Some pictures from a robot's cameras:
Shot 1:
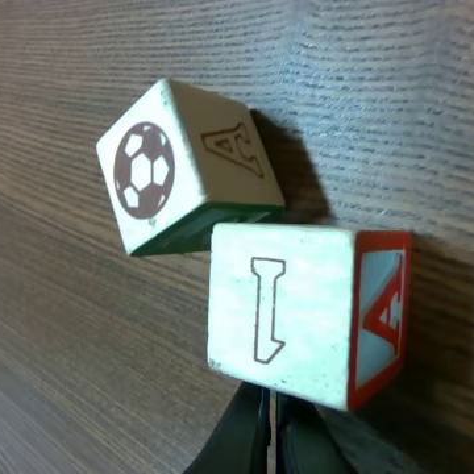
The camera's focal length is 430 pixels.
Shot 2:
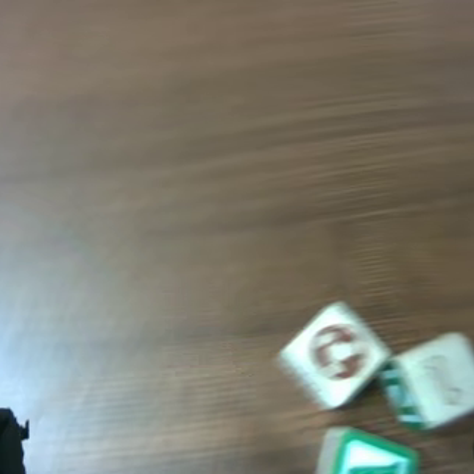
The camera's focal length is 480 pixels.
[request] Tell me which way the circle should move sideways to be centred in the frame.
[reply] Left
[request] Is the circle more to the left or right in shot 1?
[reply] Left
